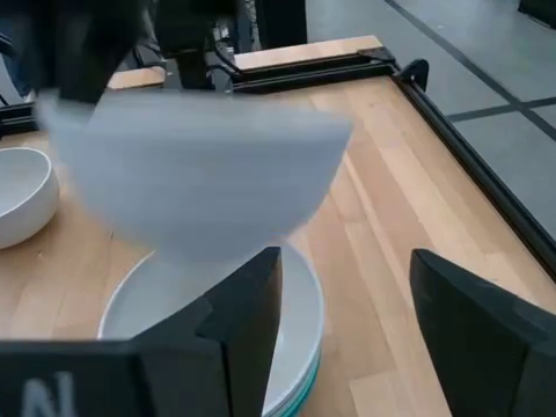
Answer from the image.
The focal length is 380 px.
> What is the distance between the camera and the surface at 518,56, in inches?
Somewhere near 93 inches.
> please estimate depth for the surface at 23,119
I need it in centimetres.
Somewhere near 68 centimetres.
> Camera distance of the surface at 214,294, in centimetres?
Close to 8 centimetres.
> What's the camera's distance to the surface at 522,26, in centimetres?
Looks like 265 centimetres.
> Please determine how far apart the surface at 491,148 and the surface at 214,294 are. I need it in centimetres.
roughly 202 centimetres
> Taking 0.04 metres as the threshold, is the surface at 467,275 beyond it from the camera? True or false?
True
